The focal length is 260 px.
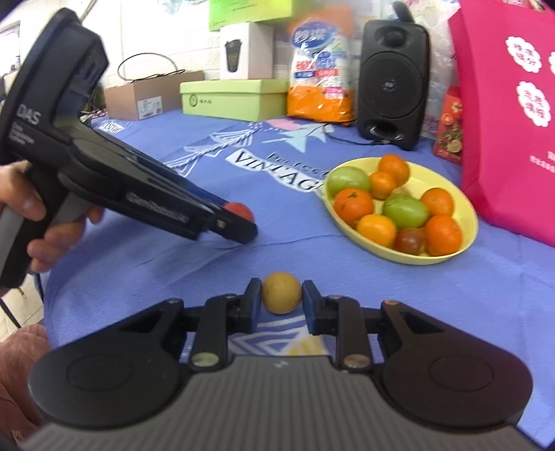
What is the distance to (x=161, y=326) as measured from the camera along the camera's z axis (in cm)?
6.8

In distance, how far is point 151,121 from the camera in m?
0.586

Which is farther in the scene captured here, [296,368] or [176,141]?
[176,141]

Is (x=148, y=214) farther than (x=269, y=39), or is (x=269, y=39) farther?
(x=269, y=39)

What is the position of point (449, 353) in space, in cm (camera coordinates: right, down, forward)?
(4.5, 3.4, 5.2)

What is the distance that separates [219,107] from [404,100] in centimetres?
40.1

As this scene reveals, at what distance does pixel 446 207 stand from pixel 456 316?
110mm

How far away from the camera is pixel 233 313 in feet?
0.301

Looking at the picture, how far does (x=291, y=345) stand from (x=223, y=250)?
0.354 feet

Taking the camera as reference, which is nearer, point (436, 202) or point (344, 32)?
point (436, 202)

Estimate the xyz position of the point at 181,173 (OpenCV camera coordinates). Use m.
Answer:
(-0.139, -0.073, 0.343)

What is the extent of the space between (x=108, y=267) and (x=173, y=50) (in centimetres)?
89.6

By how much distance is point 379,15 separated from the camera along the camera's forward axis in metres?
0.372

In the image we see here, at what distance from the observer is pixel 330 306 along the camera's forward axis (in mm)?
101

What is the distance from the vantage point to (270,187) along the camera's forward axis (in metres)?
0.306

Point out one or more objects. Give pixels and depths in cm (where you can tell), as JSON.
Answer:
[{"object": "tomato", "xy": [239, 210]}, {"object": "yellow bowl", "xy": [468, 222], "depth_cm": 22.9}, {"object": "small yellow-brown fruit", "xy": [281, 293], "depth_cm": 13.2}]

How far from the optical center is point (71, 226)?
0.126m

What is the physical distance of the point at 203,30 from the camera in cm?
62.4
